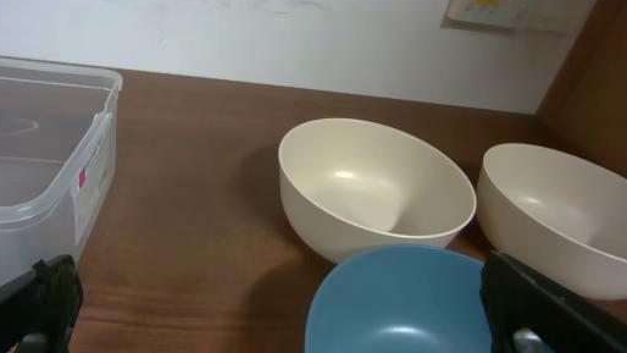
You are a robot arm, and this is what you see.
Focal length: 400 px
to reach the container at (1, 122) do the jaws go right? (Y/N)
N
Give the lateral move that would center the gripper on the bowl at (376, 192). [millimeters] Roughly is fine.
right: 109
How far does the hand have to reach forward to get level with the bowl at (376, 192)? [millimeters] Roughly is fine. Digits only.
283
Give me the depth of the container at (1, 122). [millimeters] Roughly is fine. Digits only.
356
